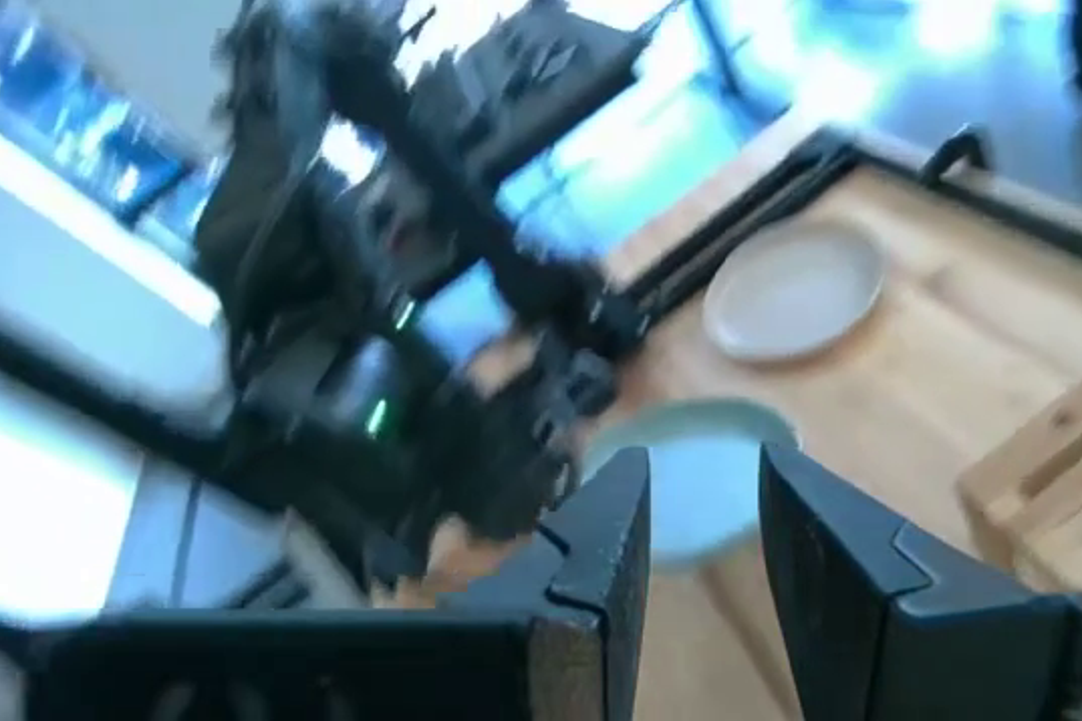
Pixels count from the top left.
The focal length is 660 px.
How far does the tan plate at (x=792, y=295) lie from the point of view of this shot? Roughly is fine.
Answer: Roughly 0.68 m
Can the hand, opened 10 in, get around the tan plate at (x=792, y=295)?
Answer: Yes
